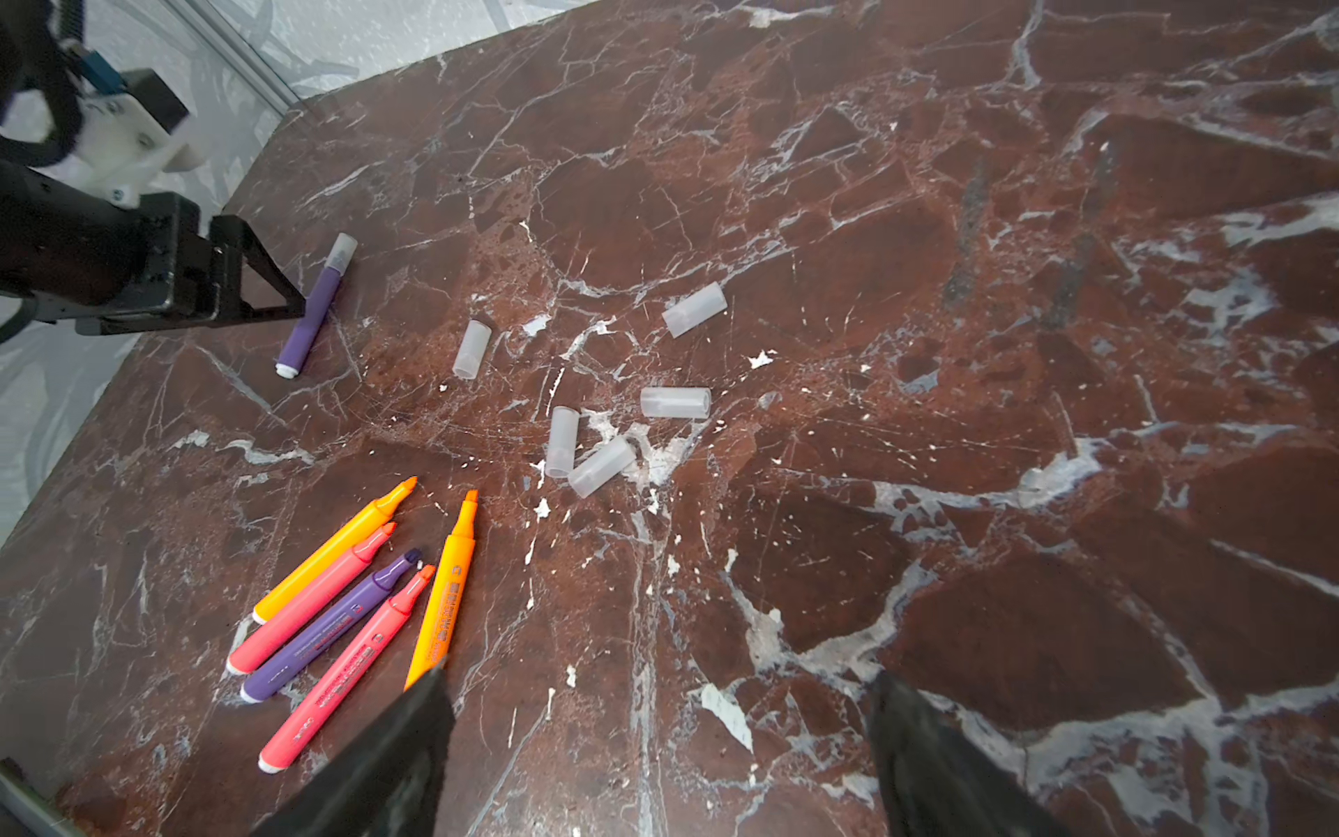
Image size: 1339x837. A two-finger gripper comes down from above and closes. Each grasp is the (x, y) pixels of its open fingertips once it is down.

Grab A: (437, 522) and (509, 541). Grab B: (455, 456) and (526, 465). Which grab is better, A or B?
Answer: A

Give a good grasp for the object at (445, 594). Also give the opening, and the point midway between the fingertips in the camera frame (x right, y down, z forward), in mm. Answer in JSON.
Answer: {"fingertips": [[435, 548], [497, 551]], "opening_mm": 44, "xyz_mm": [-107, 68, 266]}

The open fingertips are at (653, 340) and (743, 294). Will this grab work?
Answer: Yes

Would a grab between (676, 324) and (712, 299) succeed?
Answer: No

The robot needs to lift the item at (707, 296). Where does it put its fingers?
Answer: [[642, 340], [755, 292]]

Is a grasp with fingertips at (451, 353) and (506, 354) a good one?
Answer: Yes

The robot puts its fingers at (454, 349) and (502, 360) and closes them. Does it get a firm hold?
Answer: Yes

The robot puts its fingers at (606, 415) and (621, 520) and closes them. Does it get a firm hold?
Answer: Yes

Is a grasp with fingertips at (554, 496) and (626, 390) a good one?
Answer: No

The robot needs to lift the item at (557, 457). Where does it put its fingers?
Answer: [[529, 481], [660, 433]]

